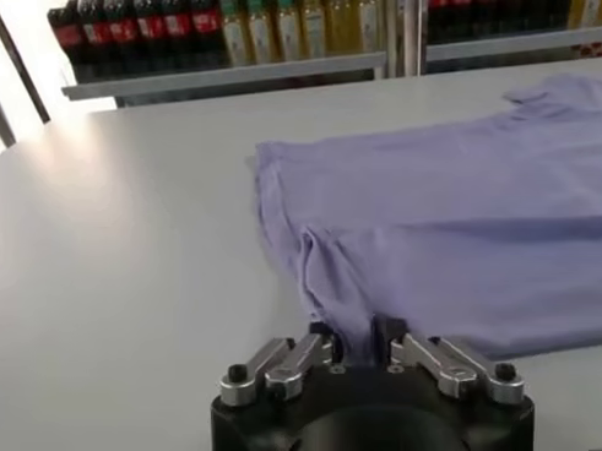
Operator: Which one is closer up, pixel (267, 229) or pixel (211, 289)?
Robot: pixel (211, 289)
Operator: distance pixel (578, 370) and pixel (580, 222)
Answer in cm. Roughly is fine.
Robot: 13
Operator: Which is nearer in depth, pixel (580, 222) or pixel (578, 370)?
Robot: pixel (578, 370)
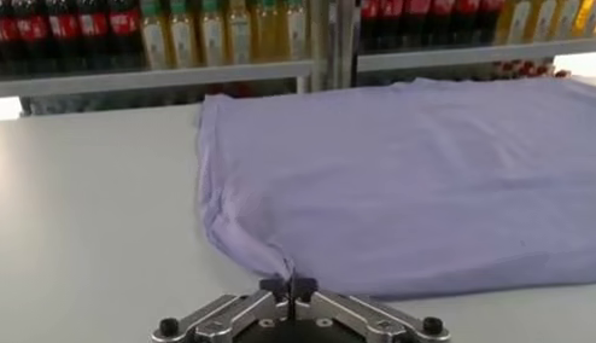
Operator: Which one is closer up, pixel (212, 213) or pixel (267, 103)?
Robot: pixel (212, 213)
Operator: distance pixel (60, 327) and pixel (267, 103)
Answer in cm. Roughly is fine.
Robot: 38
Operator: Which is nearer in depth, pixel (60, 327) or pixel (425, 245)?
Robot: pixel (60, 327)
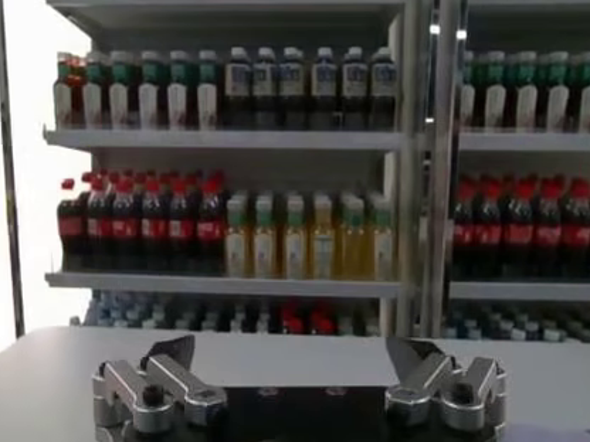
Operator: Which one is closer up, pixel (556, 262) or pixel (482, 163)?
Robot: pixel (556, 262)
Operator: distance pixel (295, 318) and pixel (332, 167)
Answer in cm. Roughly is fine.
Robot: 49
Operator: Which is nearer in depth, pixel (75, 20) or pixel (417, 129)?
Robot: pixel (417, 129)
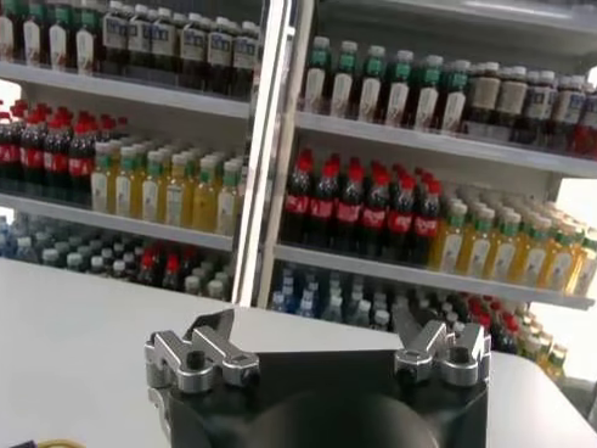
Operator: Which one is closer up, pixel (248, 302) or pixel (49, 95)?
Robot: pixel (248, 302)
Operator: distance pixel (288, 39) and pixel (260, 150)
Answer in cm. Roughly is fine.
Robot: 27
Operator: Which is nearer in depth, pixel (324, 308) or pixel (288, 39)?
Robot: pixel (288, 39)
